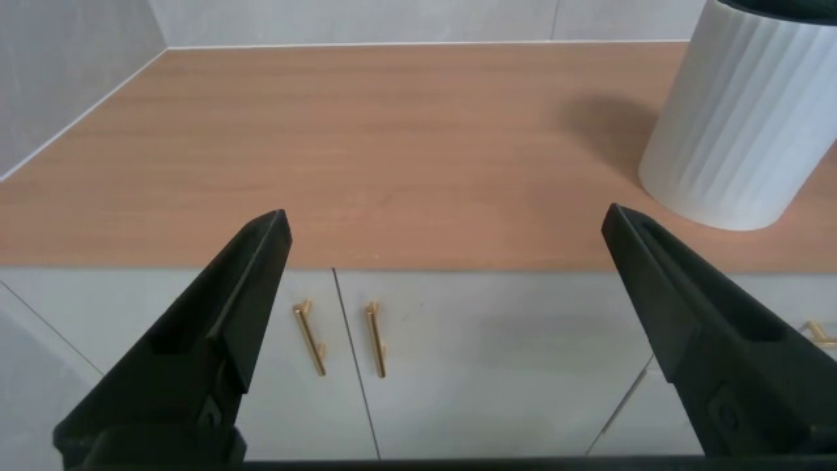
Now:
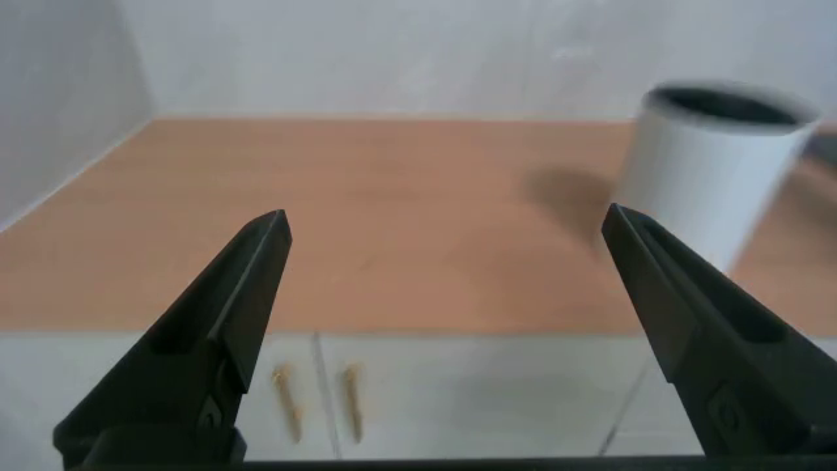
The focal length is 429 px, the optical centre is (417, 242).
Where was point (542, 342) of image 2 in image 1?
[572, 279]
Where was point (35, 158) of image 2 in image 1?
[45, 93]
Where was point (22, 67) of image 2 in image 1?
out of view
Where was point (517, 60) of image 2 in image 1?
out of view
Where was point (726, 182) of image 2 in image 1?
[801, 96]
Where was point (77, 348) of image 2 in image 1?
[101, 283]
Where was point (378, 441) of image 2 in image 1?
[402, 378]
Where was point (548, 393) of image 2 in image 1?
[577, 332]
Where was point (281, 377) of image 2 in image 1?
[302, 312]
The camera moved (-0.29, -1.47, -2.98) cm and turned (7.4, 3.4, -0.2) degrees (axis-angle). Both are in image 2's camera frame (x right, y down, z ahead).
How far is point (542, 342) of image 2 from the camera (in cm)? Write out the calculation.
Match in image 1: (572, 279)
Lens distortion: small
Without the rotation = (572, 279) rotated by (-7.4, -3.4, 0.2) degrees = (546, 335)
Parallax in y = 335 - 342 = -7 px, too small to triangulate
Estimated depth ~ 49.7 cm
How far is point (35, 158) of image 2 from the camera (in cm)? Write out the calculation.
Match in image 1: (45, 93)
Lens distortion: small
Without the rotation = (45, 93) rotated by (-7.4, -3.4, 0.2) degrees = (14, 145)
Parallax in x = 14 - 35 = -21 px
Pixels from centre = 14 - 417 = -403 px
Depth = (focal length * move right - pixels from centre * move ahead) / parallax = (429 * (-0.29) - (-403) * (-2.98)) / (-21) = (-124.41 - 1200.94) / (-21) = -1325.35 / (-21) = 63.1 cm
